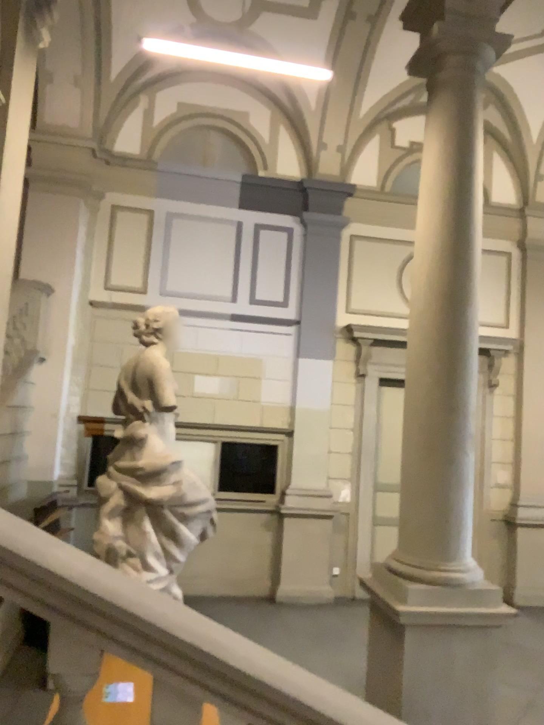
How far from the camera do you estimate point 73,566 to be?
1.52 metres

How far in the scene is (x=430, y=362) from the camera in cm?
448

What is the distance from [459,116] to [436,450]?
256 centimetres

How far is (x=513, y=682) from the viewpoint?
4.17 meters

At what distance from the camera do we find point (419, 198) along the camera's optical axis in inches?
187

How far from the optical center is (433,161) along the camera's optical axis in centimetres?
468

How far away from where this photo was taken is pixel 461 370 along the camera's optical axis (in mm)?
4383

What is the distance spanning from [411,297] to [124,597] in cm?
369

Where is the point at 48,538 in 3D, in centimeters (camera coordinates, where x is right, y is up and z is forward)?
(-61, -48, 161)

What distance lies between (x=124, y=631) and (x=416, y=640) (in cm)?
325

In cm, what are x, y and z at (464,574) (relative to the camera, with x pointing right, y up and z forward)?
(138, -154, 429)

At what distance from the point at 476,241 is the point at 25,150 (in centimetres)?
343

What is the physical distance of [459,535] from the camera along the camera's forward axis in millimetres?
4359

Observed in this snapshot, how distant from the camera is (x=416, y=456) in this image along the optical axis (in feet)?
14.6

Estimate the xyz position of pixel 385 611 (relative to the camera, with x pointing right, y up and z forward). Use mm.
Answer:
(831, -1863, 4418)

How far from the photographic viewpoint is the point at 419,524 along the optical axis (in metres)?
4.38

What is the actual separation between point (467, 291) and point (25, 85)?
136 inches

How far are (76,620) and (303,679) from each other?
0.63 meters
